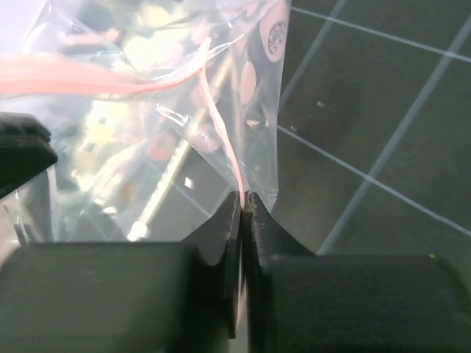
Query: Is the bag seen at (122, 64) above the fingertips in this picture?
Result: yes
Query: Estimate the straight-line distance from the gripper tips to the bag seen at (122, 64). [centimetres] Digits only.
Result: 33.3
